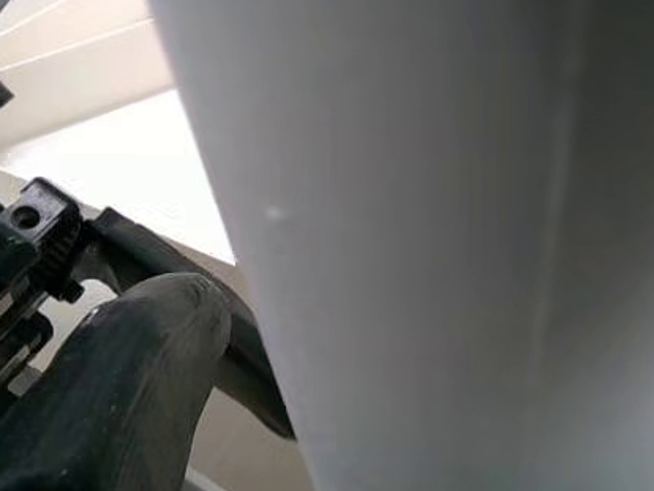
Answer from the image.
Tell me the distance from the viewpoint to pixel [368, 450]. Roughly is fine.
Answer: 2 inches.
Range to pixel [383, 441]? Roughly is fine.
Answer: 2 inches.
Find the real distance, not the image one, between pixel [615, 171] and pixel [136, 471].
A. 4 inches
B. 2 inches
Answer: B.
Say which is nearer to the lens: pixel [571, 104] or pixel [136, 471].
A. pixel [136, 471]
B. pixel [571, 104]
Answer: B.
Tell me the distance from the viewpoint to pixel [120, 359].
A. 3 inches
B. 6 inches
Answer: A.
